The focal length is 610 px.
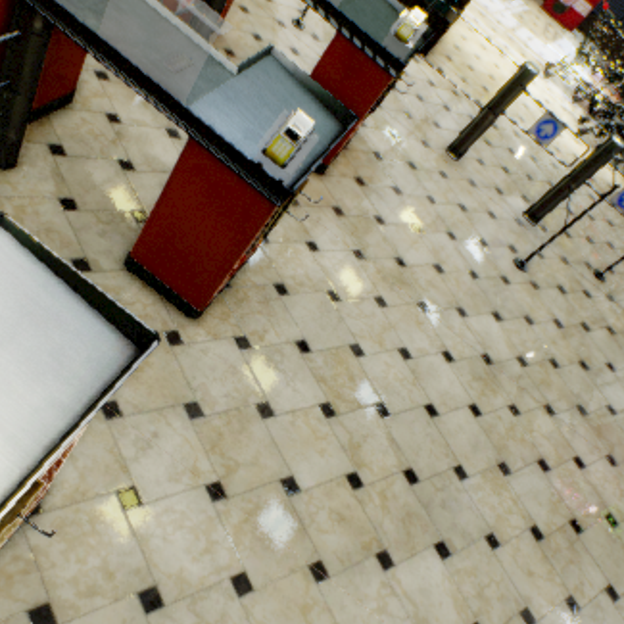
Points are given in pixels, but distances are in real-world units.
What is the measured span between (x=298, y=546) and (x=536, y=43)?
1195cm

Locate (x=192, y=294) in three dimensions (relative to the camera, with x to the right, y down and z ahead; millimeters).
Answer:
(-644, -82, 3253)

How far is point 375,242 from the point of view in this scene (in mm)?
5063

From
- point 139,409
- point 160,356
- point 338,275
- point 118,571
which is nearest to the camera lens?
point 118,571

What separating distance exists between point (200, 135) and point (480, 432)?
273 centimetres

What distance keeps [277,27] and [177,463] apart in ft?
16.9

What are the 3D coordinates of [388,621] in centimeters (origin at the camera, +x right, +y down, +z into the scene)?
(37, 150, 290)

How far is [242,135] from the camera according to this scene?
2.94 metres

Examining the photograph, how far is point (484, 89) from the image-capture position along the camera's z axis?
915cm

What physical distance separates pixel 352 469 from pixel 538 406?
6.97 ft

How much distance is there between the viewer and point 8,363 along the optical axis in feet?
5.03

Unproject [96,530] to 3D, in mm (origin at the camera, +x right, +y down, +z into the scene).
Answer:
(-880, 897, 2318)

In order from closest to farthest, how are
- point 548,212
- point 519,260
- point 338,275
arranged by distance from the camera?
point 338,275 → point 519,260 → point 548,212

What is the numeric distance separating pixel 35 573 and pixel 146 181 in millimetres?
2575

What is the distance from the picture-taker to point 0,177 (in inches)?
127

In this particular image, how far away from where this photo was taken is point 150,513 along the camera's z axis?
251 centimetres

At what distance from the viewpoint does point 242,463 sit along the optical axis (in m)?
2.97

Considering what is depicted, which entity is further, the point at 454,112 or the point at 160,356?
the point at 454,112

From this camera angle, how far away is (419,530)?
11.1ft

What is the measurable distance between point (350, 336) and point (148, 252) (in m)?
1.51

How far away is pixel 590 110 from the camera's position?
1124cm

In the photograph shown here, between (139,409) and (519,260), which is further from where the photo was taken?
(519,260)

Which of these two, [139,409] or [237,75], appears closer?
[139,409]
